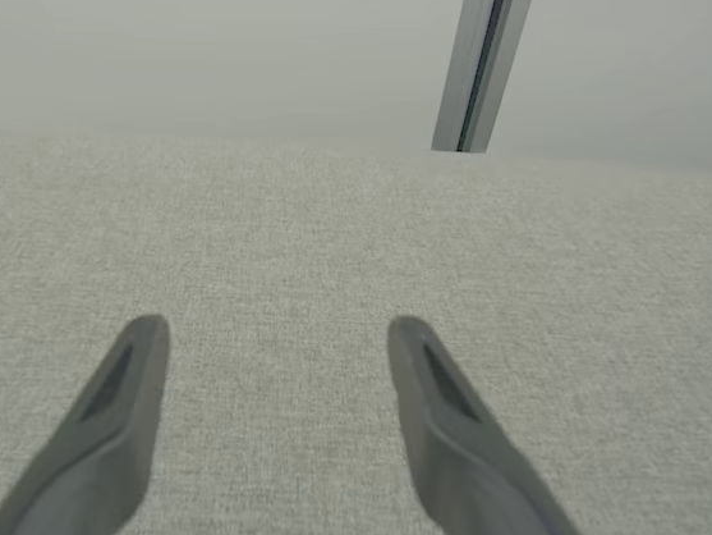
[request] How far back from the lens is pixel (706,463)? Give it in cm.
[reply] 20.9 cm
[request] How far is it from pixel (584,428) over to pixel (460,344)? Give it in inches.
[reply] 2.0 in
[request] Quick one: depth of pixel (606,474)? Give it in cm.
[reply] 20.0 cm
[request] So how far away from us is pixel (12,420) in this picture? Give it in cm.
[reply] 18.9 cm
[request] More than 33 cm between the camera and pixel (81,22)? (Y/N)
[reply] Y
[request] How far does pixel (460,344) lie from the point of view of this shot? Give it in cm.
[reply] 24.2 cm
